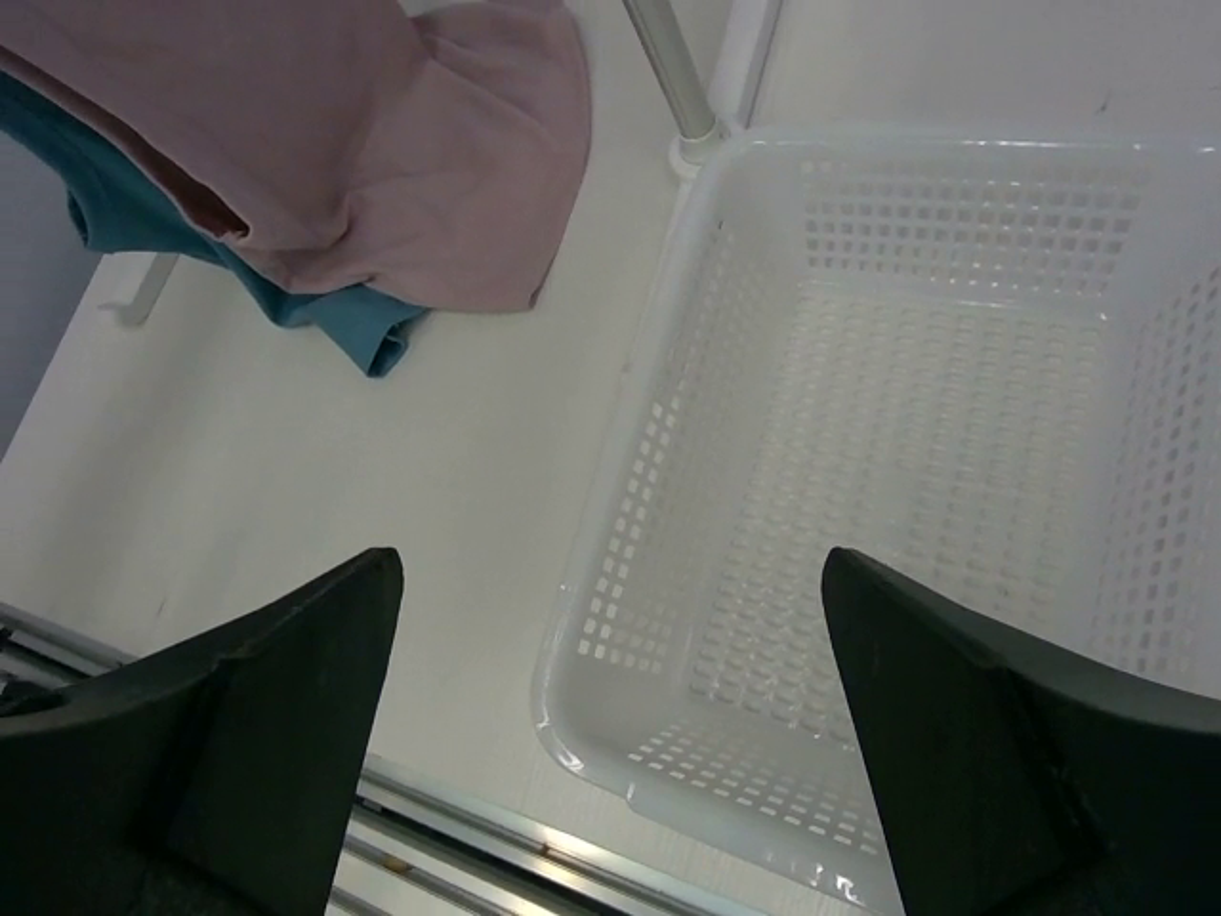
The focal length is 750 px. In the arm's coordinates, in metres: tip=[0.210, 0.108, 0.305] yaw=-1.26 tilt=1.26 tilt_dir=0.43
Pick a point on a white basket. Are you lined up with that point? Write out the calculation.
White basket: at (926, 352)
Going straight down, the gripper lands at: (801, 684)
Gap right in the picture ≈ 0.090 m
Gap up in the picture ≈ 0.183 m
Picture right, in the arm's axes = (cos(yaw), sin(yaw)) = (cos(-1.26), sin(-1.26)) = (0.306, -0.952)
Picture up, in the arm's axes = (-sin(yaw), cos(yaw)) = (0.952, 0.306)
Move = gap right * picture right + gap up * picture up = 0.090 * (0.306, -0.952) + 0.183 * (0.952, 0.306) = (0.202, -0.030) m
Target = tip + move = (0.210, 0.108) + (0.202, -0.030) = (0.412, 0.078) m
Length of the move = sqrt(0.202^2 + (-0.030)^2) = 0.204 m
Lined up (within 0.02 m)? 0.204 >= 0.02, so no
